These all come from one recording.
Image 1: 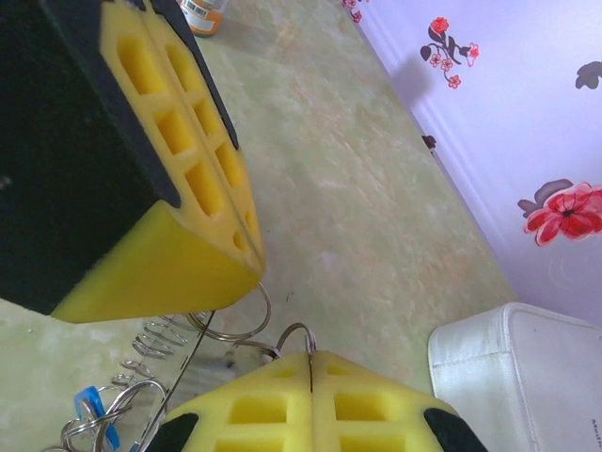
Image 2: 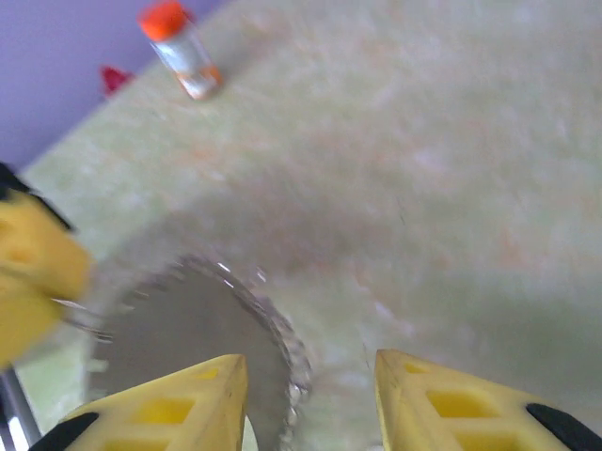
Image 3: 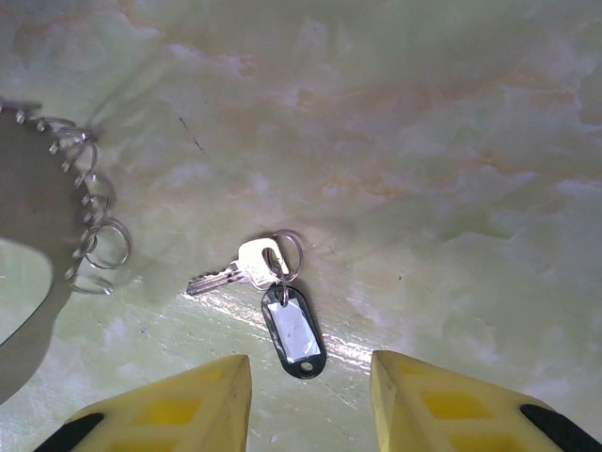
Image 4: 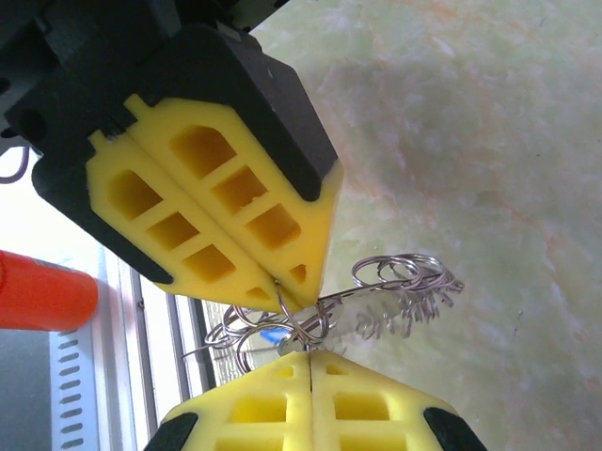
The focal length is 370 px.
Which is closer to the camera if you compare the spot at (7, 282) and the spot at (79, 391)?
That's the spot at (7, 282).

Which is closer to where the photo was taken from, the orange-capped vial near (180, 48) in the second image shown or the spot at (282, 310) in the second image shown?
The spot at (282, 310) in the second image shown is closest.

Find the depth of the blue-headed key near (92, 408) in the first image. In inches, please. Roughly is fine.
Close to 9 in.

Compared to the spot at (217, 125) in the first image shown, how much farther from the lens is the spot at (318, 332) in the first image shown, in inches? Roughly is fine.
About 10 in further away.

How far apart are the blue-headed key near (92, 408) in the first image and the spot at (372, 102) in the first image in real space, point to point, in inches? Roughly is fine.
approx 21 in

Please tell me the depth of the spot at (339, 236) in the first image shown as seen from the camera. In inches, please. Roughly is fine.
I'd say 16 in.

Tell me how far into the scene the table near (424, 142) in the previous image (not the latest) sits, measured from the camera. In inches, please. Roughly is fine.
About 6 in from the camera.

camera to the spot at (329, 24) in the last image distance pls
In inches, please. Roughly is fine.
The spot at (329, 24) in the last image sits about 15 in away.

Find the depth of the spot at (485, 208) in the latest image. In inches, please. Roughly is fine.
The camera is 11 in from the spot at (485, 208) in the latest image.

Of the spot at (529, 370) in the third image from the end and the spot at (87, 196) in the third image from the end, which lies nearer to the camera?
The spot at (529, 370) in the third image from the end is nearer the lens.

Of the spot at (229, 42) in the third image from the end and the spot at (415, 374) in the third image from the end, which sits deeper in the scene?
The spot at (229, 42) in the third image from the end is more distant.

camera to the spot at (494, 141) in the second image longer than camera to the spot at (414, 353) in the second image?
Yes

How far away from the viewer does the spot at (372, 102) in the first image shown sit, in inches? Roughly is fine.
The camera is 23 in from the spot at (372, 102) in the first image shown.

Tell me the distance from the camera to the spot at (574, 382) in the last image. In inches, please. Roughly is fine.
Maybe 9 in.

